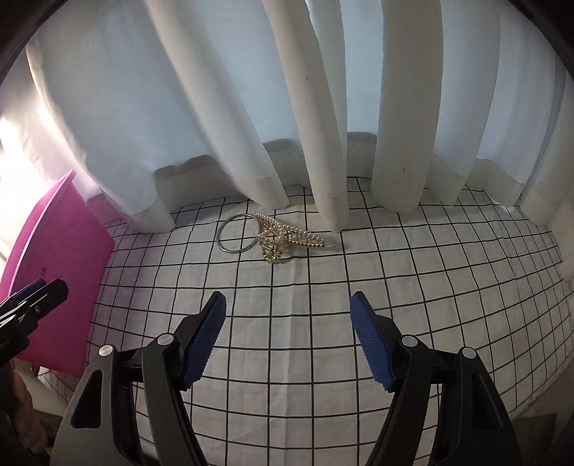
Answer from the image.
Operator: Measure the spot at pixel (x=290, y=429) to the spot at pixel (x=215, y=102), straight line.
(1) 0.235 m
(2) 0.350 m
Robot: (2) 0.350 m
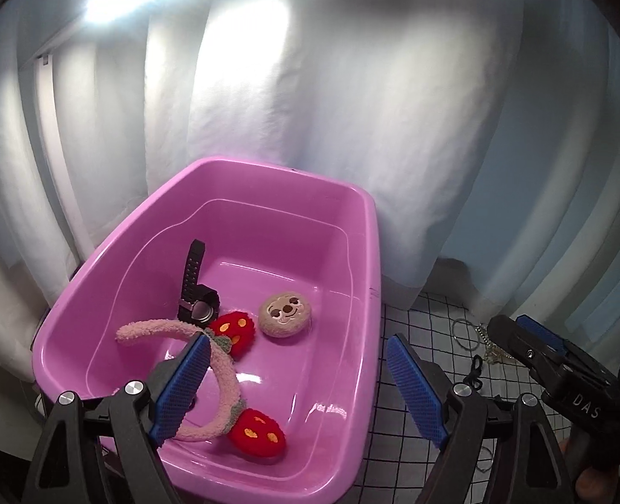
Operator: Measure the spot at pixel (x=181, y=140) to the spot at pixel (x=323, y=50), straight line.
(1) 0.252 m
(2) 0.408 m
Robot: (1) 0.252 m
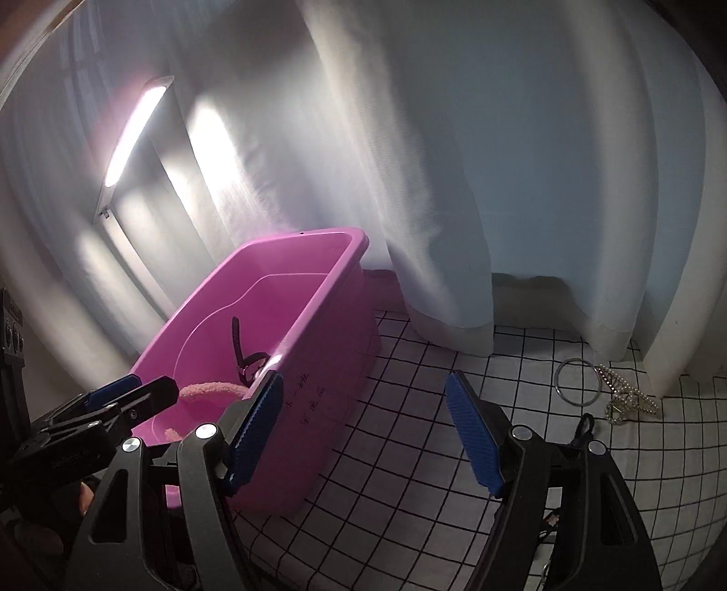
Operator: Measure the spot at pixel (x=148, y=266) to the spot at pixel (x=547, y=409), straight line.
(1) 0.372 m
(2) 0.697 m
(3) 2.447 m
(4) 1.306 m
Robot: (2) 0.697 m
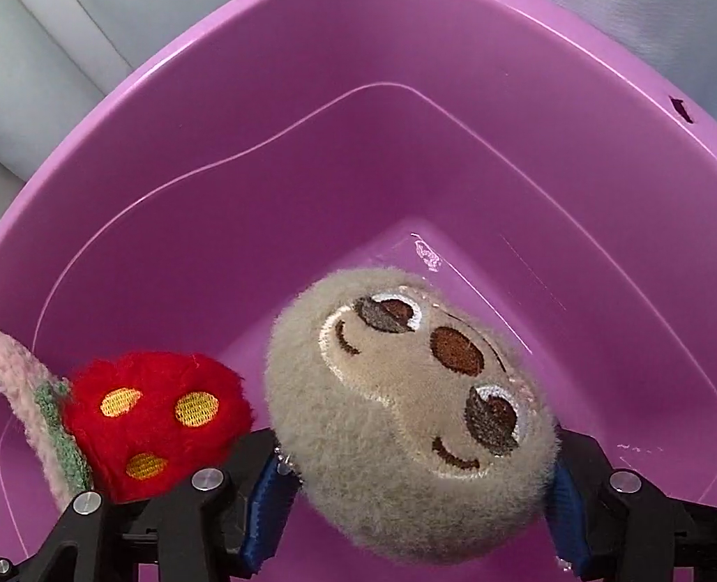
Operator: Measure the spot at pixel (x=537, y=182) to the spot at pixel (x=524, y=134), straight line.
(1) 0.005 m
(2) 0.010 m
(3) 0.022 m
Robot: (3) 0.022 m
